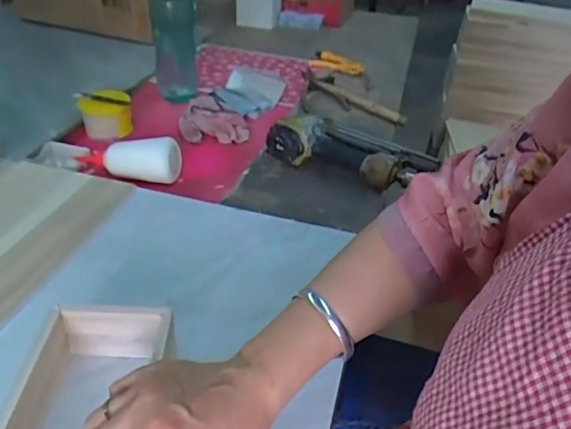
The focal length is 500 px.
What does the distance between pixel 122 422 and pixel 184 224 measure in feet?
1.045

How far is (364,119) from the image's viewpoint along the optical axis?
0.933 m

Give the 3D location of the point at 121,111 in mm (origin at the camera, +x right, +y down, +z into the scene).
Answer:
(-272, -170, 825)

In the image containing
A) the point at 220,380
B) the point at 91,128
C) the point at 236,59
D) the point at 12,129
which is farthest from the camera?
the point at 236,59

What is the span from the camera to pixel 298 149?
29.63 inches

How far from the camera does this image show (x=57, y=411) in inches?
15.65

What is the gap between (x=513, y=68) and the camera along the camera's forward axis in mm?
930

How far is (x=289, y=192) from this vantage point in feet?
2.338

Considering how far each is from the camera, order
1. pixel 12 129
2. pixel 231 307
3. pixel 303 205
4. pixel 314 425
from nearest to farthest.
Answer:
pixel 314 425, pixel 231 307, pixel 303 205, pixel 12 129

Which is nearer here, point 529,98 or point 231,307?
point 231,307

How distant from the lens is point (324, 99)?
3.303 feet

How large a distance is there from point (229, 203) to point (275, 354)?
356 millimetres

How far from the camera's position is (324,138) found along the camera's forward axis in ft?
2.541

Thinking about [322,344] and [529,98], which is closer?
[322,344]

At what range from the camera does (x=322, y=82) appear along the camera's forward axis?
3.460 ft

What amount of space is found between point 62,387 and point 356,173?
1.559ft

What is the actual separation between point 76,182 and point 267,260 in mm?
297

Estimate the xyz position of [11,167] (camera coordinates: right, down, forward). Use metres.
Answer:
(-0.379, -0.065, 0.689)

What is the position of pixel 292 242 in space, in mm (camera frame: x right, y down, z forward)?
(9, 35, 609)

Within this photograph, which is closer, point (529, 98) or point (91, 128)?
point (91, 128)

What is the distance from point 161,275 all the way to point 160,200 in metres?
0.146

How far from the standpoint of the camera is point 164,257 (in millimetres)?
554

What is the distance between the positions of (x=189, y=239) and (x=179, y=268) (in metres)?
0.047
